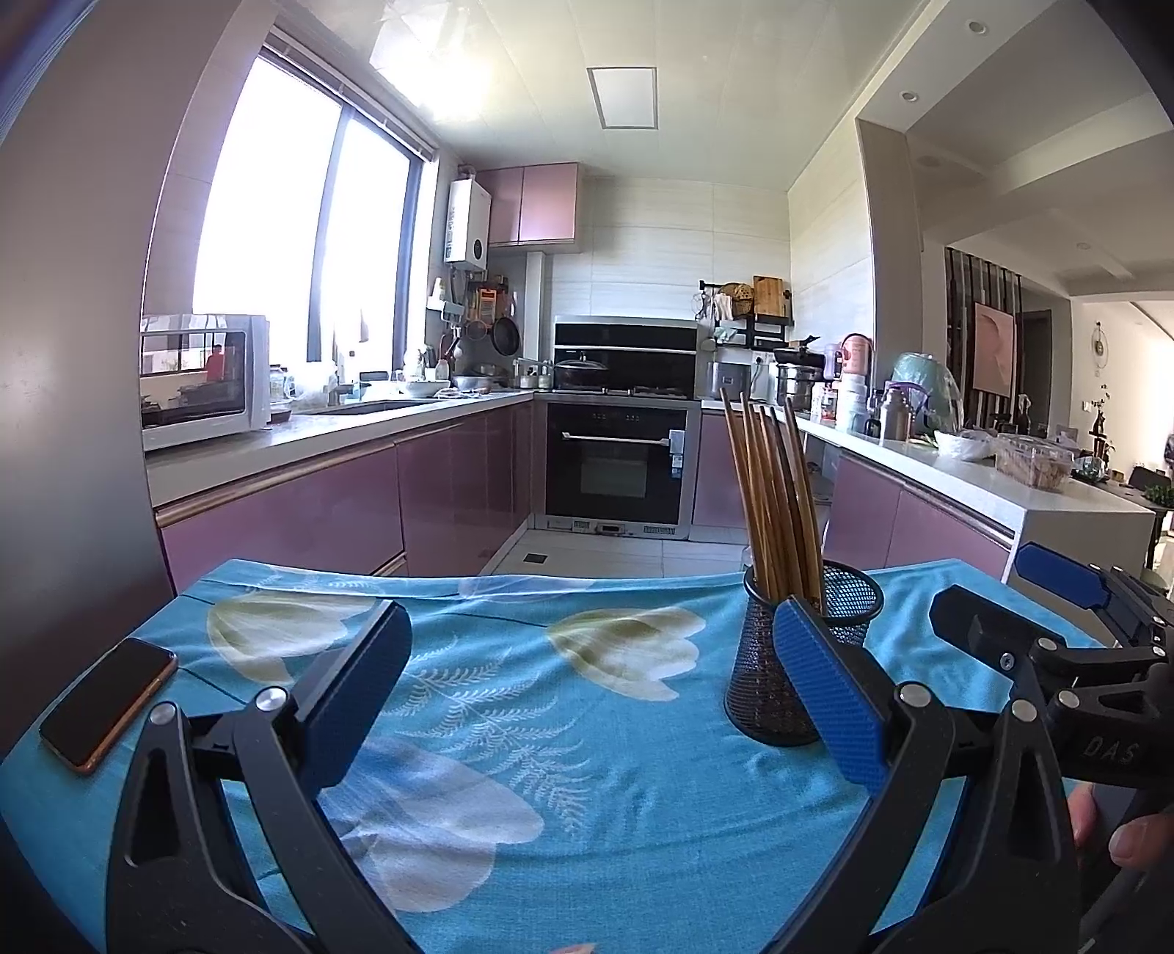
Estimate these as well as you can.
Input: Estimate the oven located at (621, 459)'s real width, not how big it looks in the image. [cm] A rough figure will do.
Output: 83cm
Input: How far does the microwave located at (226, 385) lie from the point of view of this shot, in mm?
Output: 666mm
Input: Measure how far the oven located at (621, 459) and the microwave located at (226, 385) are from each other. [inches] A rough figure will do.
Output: 79in
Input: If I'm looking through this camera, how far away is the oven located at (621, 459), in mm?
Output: 2471mm
